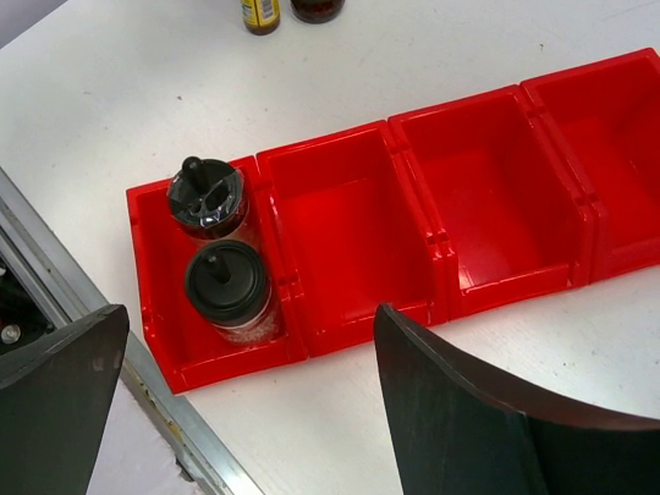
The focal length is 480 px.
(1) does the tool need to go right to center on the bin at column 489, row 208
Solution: Yes
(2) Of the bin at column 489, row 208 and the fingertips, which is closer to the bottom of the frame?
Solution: The fingertips
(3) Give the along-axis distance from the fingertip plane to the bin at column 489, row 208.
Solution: 25.3 cm
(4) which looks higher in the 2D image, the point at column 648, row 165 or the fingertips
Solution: The point at column 648, row 165
